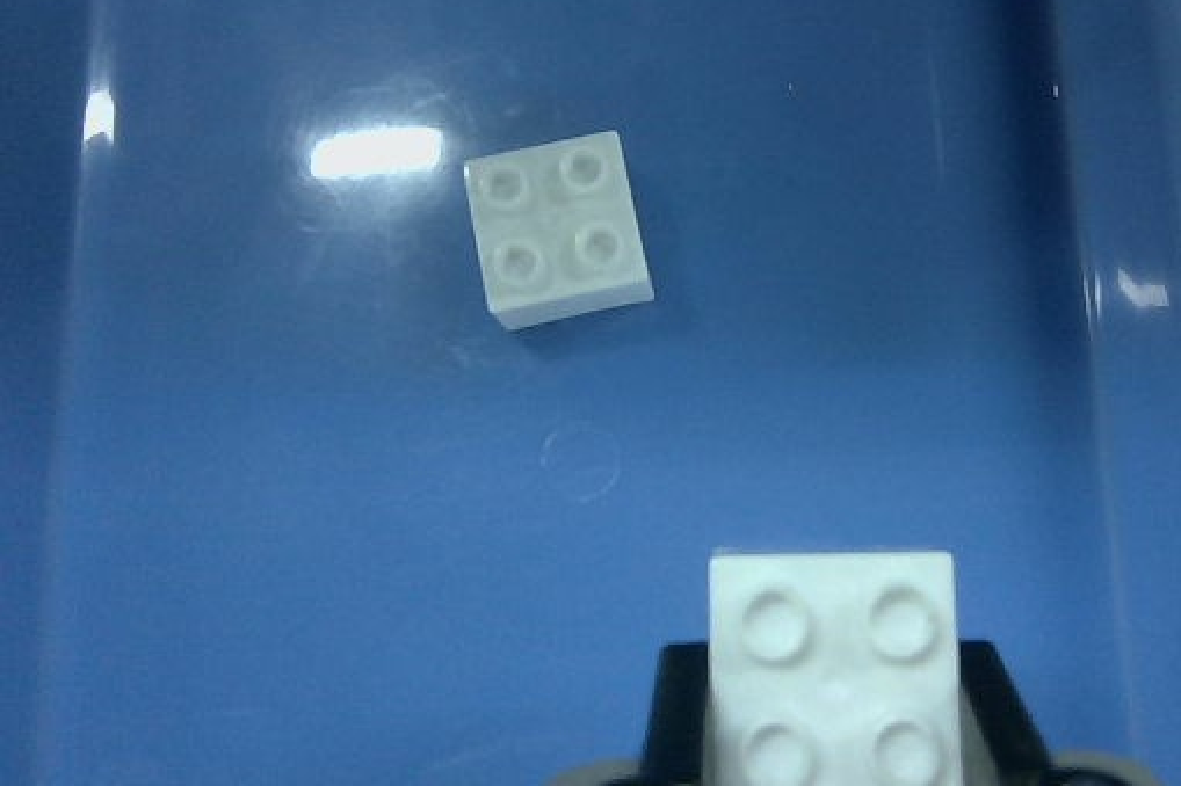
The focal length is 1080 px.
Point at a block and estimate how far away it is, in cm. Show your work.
Pixel: (831, 645)
Edge pixels: (711, 682), (957, 682)
Span in pixels = 957 - 711 = 246 px
Actual span ≈ 3.2 cm
Distance = focal length · actual span / span in pixels = 1080 · 3.2 / 246 = 14.0 cm
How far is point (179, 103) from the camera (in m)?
0.240
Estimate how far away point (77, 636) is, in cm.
21.8
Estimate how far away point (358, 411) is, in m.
0.228
